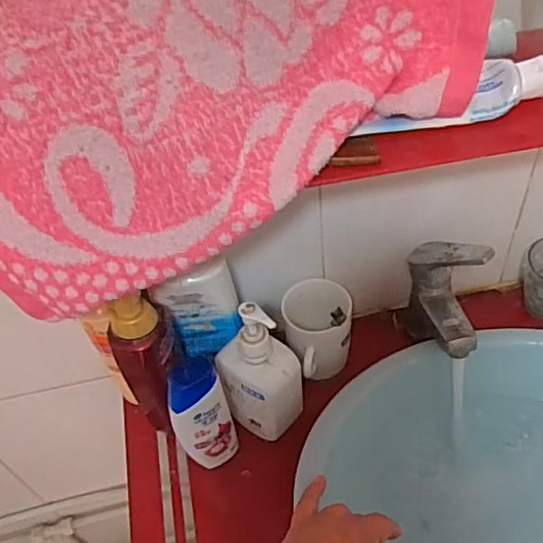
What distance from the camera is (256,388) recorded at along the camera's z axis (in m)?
0.602

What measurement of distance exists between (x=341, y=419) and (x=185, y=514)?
208 mm

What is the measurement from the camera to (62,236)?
49.0cm

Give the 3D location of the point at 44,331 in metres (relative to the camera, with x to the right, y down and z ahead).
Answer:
(-0.269, 0.077, 0.738)

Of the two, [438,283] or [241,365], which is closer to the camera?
[241,365]

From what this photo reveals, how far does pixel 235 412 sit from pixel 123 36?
0.393 meters

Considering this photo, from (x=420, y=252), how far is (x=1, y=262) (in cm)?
41.7

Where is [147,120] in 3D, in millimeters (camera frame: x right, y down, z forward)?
(-84, -102, 450)

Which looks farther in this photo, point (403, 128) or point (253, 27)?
point (403, 128)

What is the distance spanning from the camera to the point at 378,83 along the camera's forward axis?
509 mm

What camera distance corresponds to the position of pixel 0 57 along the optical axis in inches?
16.68

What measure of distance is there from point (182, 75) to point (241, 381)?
292mm

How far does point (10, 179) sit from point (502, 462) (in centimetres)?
54.0

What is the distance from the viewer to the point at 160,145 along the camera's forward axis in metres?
0.460

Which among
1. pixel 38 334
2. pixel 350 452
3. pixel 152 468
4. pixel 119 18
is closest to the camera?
pixel 119 18

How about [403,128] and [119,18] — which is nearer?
[119,18]

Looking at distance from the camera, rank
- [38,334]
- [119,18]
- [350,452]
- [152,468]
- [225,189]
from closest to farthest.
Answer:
1. [119,18]
2. [225,189]
3. [350,452]
4. [152,468]
5. [38,334]

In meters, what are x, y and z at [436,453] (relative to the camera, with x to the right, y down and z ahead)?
(0.185, 0.204, 0.622)

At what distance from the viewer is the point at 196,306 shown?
64.2 cm

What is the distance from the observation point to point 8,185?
0.463 meters

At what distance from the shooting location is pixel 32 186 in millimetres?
467

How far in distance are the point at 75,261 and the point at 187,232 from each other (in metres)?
0.092

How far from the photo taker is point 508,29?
0.577m
